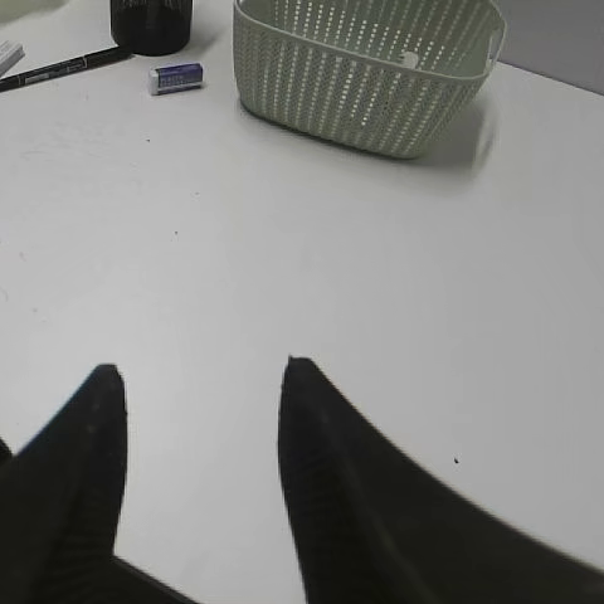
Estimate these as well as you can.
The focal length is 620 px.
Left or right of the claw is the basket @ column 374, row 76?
To line up with the basket @ column 374, row 76, the gripper must shift right.
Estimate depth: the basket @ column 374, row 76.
The estimated depth of the basket @ column 374, row 76 from the camera is 0.461 meters.
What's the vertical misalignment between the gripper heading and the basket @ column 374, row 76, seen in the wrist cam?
Viewed through the wrist-mounted camera, the basket @ column 374, row 76 is displaced vertically from the gripper's boresight by 0.019 meters up.
